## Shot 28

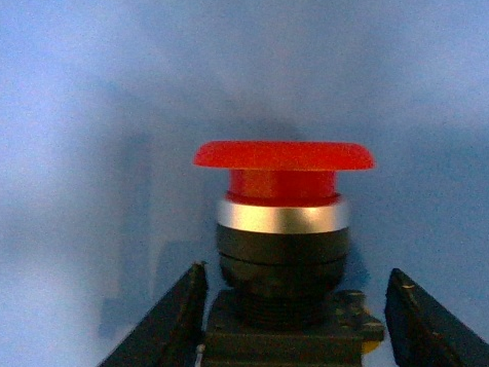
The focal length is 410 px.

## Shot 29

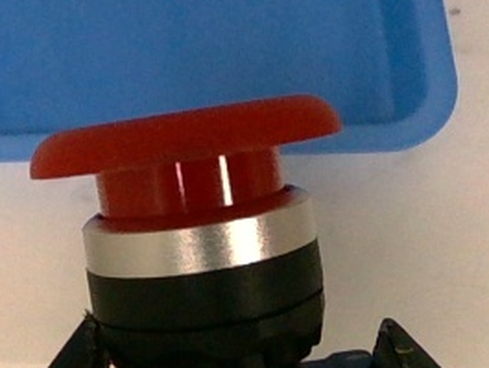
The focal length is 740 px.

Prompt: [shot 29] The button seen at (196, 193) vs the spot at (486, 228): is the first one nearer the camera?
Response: yes

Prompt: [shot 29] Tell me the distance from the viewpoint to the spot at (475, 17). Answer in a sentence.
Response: Relative to the camera, the spot at (475, 17) sits at a depth of 0.398 metres.

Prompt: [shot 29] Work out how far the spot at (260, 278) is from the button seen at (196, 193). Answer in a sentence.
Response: The actual distance between the spot at (260, 278) and the button seen at (196, 193) is close to 0.012 metres.

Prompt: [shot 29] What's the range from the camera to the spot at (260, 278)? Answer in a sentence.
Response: From where the picture was taken, the spot at (260, 278) is about 0.082 metres away.

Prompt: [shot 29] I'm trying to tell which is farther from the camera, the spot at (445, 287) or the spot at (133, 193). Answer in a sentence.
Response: Of the spot at (445, 287) and the spot at (133, 193), the more remote from the camera is the spot at (445, 287).

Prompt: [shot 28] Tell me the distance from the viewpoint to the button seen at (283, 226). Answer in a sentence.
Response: The distance from the camera to the button seen at (283, 226) comes out to 0.083 metres.

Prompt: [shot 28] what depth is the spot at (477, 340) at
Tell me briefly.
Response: The spot at (477, 340) is at a depth of 0.074 metres.

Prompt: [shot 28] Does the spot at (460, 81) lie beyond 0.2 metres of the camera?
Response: no

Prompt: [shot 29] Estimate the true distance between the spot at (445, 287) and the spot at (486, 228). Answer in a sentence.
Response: As the crow flies, the spot at (445, 287) to the spot at (486, 228) is 0.035 metres.

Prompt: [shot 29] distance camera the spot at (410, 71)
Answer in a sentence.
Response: The estimated depth of the spot at (410, 71) from the camera is 0.361 metres.

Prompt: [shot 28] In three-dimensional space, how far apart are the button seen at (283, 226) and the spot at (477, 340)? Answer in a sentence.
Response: The spot at (477, 340) lies at a distance from the button seen at (283, 226) of about 0.041 metres.

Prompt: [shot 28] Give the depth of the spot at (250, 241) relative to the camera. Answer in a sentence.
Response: The estimated depth of the spot at (250, 241) from the camera is 0.085 metres.

